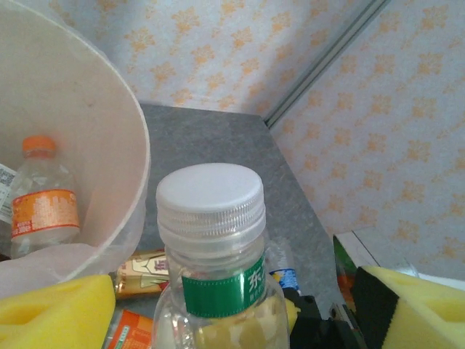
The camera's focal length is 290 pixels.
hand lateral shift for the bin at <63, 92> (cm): 16.7 to the left
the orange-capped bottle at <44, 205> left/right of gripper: left
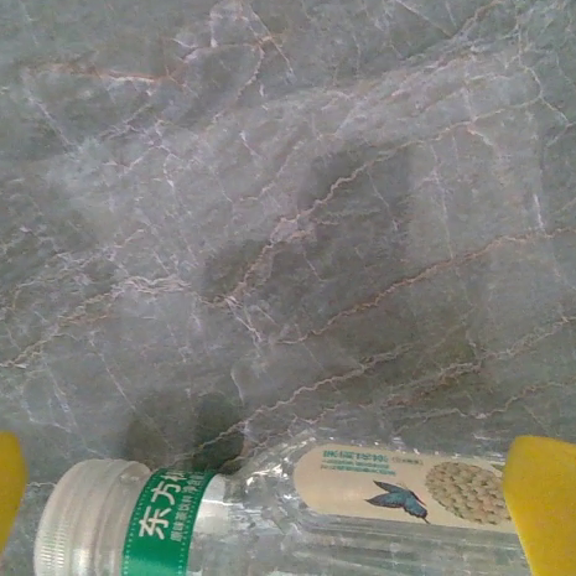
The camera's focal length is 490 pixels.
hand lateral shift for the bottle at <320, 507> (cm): 1.4 to the right
